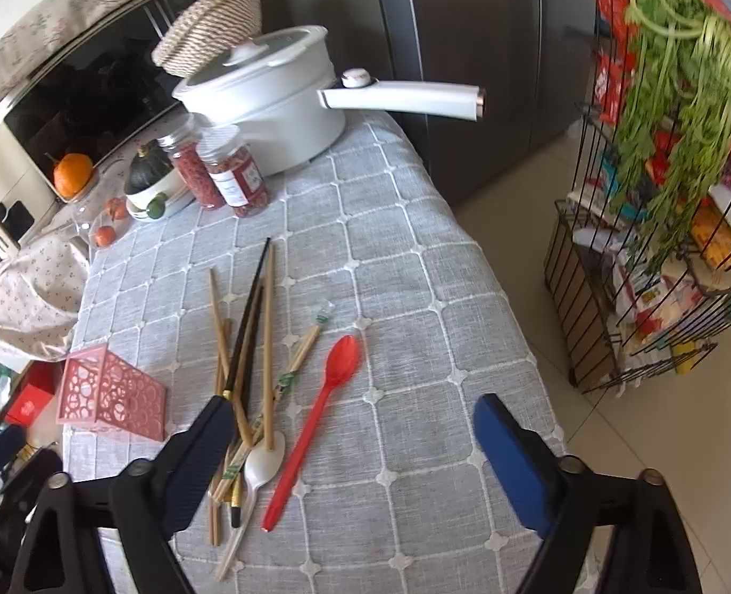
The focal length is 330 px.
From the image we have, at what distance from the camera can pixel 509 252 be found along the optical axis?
665 mm

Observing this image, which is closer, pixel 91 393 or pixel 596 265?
pixel 91 393

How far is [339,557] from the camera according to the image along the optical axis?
19.1 centimetres

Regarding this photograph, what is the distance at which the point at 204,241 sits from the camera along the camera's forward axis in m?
0.407

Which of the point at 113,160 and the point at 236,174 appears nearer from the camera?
the point at 236,174

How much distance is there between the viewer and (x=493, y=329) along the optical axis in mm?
270

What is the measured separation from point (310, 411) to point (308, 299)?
11.5cm

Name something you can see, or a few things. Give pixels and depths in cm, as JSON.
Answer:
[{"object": "red spoon", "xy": [322, 409], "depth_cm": 26.0}]

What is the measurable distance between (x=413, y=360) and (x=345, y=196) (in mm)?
227

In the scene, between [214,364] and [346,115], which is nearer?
[214,364]

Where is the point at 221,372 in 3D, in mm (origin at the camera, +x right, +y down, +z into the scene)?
(-142, 74, 296)

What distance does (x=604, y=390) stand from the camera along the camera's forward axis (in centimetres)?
48.3

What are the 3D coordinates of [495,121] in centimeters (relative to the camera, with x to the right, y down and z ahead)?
(28.4, -38.5, 60.4)

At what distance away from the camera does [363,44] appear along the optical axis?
0.457 m

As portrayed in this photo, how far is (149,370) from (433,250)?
34.8cm

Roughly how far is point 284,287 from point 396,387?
0.161 meters

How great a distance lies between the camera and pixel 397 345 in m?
0.283

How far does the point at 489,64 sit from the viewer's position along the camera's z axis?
0.479 metres
